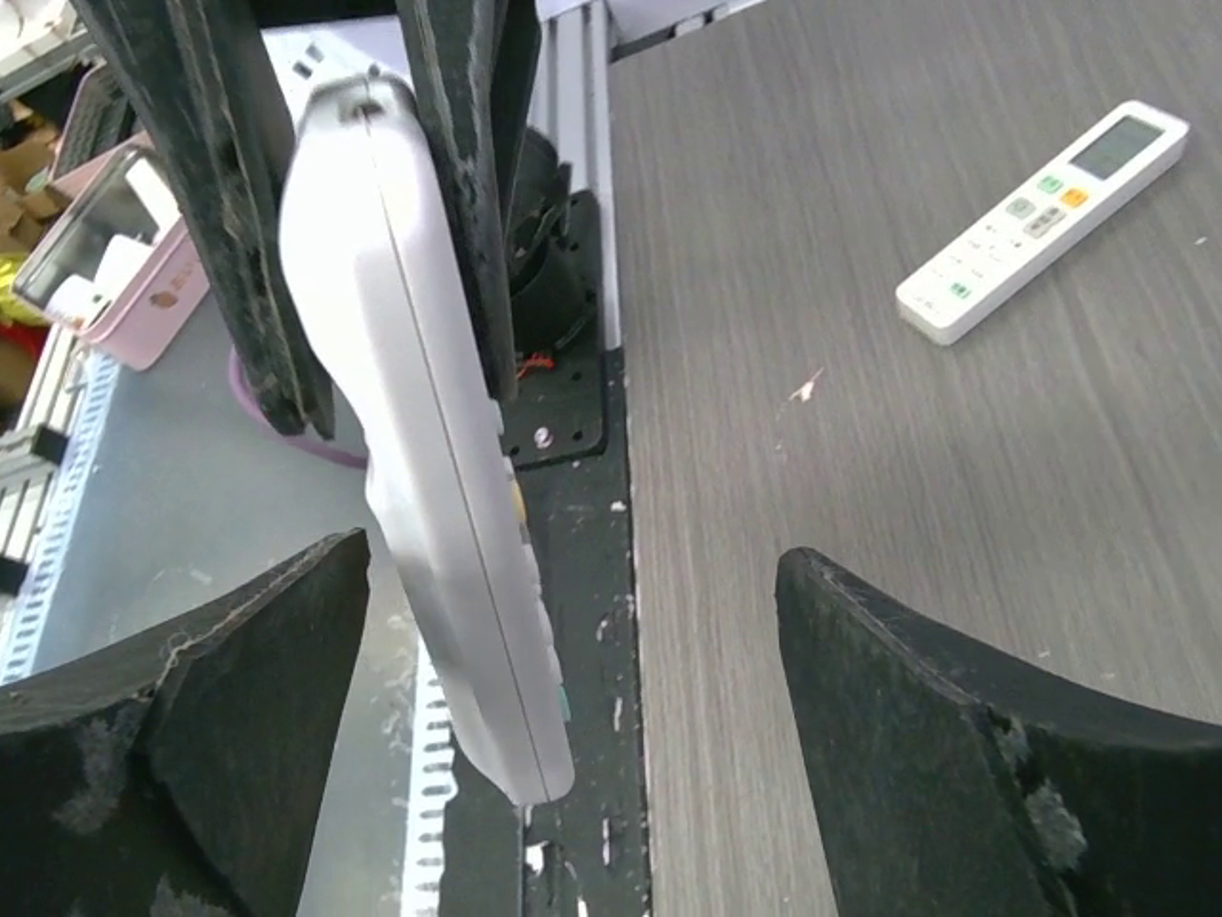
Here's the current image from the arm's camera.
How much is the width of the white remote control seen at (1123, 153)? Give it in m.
approx. 0.040 meters
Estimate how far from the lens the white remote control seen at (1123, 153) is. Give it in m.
approx. 0.392 meters
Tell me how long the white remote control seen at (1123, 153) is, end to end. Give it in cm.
approx. 15.5 centimeters
